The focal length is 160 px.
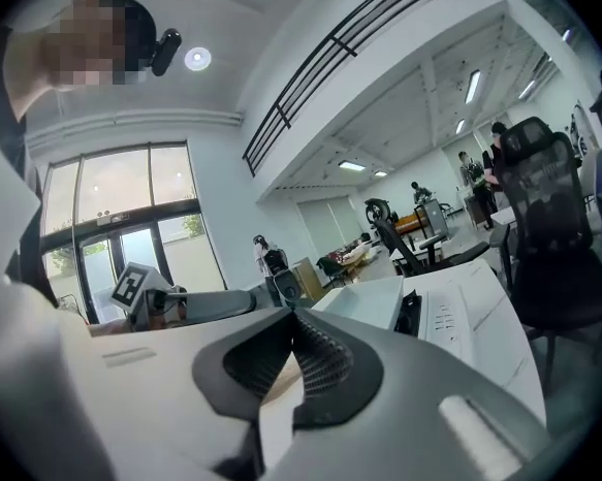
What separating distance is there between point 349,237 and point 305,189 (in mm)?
2172

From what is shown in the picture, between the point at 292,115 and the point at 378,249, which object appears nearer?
the point at 292,115

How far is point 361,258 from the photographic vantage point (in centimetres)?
377.5

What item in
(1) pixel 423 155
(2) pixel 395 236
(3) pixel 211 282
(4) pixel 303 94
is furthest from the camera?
(1) pixel 423 155

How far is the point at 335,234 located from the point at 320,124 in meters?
3.338

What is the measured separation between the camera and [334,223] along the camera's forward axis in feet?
15.859

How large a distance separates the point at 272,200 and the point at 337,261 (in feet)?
6.958

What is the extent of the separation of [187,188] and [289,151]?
2.211 meters

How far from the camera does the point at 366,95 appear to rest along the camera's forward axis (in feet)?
4.422

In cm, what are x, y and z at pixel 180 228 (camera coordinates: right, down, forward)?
(-228.0, -20.2, 247.8)

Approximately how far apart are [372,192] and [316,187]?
2.087m

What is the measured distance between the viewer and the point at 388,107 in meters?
1.889

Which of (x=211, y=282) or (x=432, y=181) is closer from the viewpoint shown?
(x=211, y=282)

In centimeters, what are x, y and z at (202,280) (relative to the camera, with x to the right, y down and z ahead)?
(-180.3, 75.7, 255.1)

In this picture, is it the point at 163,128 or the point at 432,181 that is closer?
the point at 163,128

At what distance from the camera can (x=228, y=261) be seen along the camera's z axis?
2723 millimetres

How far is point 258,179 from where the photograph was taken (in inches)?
116.89

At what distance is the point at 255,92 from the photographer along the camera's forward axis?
2.495 metres

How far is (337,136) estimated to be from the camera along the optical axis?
2.451m

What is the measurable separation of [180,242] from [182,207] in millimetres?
669

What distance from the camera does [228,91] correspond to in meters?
2.384

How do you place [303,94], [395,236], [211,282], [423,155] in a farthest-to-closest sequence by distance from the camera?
[423,155], [211,282], [303,94], [395,236]

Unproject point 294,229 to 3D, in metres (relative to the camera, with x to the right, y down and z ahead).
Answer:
(-0.150, -0.263, 3.771)
